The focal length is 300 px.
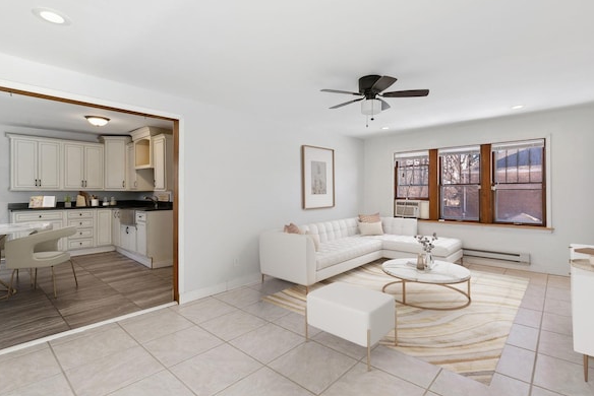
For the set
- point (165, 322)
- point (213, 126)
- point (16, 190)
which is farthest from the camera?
point (16, 190)

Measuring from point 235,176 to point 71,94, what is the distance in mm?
2013

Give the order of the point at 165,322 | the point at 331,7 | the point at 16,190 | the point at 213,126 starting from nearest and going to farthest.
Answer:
the point at 331,7
the point at 165,322
the point at 213,126
the point at 16,190

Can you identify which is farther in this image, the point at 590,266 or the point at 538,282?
the point at 538,282

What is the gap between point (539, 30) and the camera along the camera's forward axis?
214 centimetres

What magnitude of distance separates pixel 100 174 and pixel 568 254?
8745mm

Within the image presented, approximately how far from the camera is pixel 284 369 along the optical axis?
2.34 metres

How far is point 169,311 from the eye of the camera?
3.51 meters

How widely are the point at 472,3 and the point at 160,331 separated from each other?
372cm

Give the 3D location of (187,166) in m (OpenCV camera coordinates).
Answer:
(-1.36, -0.40, 3.78)

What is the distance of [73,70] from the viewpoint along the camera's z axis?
2.95 meters

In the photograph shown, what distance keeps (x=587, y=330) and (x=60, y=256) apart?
5.52 metres

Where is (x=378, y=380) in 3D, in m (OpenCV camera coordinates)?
(0.59, 1.32, 2.17)

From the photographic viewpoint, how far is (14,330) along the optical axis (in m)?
3.02

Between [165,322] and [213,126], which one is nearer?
[165,322]

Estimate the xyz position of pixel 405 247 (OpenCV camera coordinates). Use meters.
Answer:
(1.84, 0.83, 5.03)

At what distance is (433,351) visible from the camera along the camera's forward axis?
2531mm

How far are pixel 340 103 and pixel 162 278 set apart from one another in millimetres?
3755

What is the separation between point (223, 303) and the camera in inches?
147

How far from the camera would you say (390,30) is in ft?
7.13

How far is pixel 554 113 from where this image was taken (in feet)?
14.6

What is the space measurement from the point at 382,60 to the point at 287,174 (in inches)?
110

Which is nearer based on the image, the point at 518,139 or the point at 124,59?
the point at 124,59
